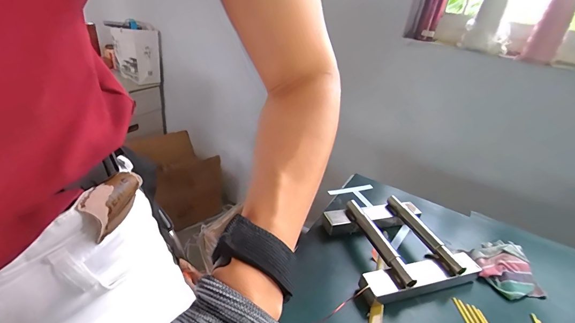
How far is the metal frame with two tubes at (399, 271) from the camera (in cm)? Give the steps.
Edge pixels: (323, 213), (481, 270)
Real span ~ 28.4 cm
Apparent span = sqrt((481 - 323)**2 + (270 - 213)**2) = 168 px
Focal length ~ 300 px
Depth = focal length * real span / apparent span = 300 * 28.4 / 168 = 50.7 cm
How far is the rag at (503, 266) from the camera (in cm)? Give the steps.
Edge pixels: (468, 251), (546, 297)
Real span ~ 15.0 cm
Apparent span = sqrt((546 - 468)**2 + (297 - 251)**2) = 91 px
Depth = focal length * real span / apparent span = 300 * 15.0 / 91 = 49.5 cm
